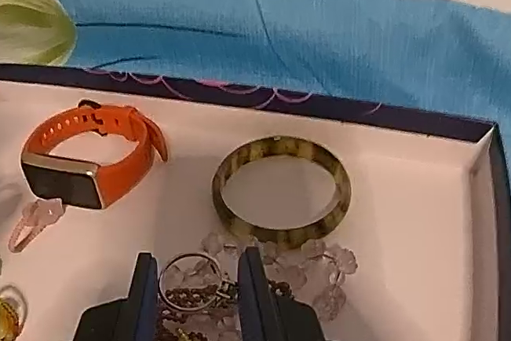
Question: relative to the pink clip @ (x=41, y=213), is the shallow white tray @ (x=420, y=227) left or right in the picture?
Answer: right

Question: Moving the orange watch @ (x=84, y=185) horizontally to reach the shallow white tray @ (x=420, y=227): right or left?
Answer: right

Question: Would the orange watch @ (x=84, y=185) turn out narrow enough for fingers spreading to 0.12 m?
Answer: yes

